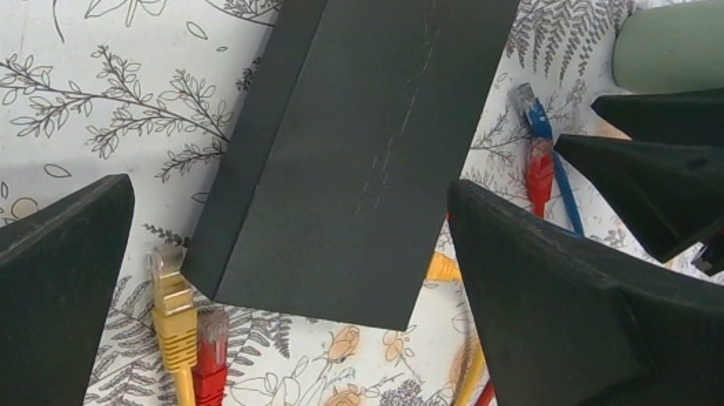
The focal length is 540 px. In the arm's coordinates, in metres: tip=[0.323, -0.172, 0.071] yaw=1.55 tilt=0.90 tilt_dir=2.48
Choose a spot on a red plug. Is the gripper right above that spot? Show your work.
Red plug: at (211, 373)
Where the gripper would land: (232, 165)
Error right in the picture ≈ -0.001 m
Error up in the picture ≈ -0.083 m
Picture right, in the arm's axes = (cos(yaw), sin(yaw)) = (cos(1.55), sin(1.55)) = (0.021, 1.000)
Picture up, in the arm's axes = (-sin(yaw), cos(yaw)) = (-1.000, 0.021)
Move = error right · picture right + error up · picture up = -0.001 · (0.021, 1.000) + (-0.083) · (-1.000, 0.021) = (0.083, -0.003) m
Target = tip + move = (0.323, -0.172) + (0.083, -0.003) = (0.406, -0.175) m
Length of the move = √(0.083² + (-0.003)²) = 0.083 m
Lined up (within 0.02 m)? 0.083 ≥ 0.02, so no
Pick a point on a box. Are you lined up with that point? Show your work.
Box: at (321, 223)
Where the gripper would land: (232, 165)
Error right in the picture ≈ 0.029 m
Error up in the picture ≈ -0.023 m
Picture right, in the arm's axes = (cos(yaw), sin(yaw)) = (cos(1.55), sin(1.55)) = (0.021, 1.000)
Picture up, in the arm's axes = (-sin(yaw), cos(yaw)) = (-1.000, 0.021)
Move = error right · picture right + error up · picture up = 0.029 · (0.021, 1.000) + (-0.023) · (-1.000, 0.021) = (0.024, 0.029) m
Target = tip + move = (0.323, -0.172) + (0.024, 0.029) = (0.347, -0.143) m
Length of the move = √(0.024² + 0.029²) = 0.038 m
Lined up (within 0.02 m)? 0.038 ≥ 0.02, so no
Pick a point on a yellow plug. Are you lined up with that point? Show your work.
Yellow plug: at (174, 313)
Where the gripper would land: (232, 165)
Error right in the picture ≈ -0.016 m
Error up in the picture ≈ -0.052 m
Picture right, in the arm's axes = (cos(yaw), sin(yaw)) = (cos(1.55), sin(1.55)) = (0.021, 1.000)
Picture up, in the arm's axes = (-sin(yaw), cos(yaw)) = (-1.000, 0.021)
Move = error right · picture right + error up · picture up = -0.016 · (0.021, 1.000) + (-0.052) · (-1.000, 0.021) = (0.052, -0.017) m
Target = tip + move = (0.323, -0.172) + (0.052, -0.017) = (0.375, -0.189) m
Length of the move = √(0.052² + (-0.017)²) = 0.055 m
Lined up (within 0.02 m)? 0.055 ≥ 0.02, so no
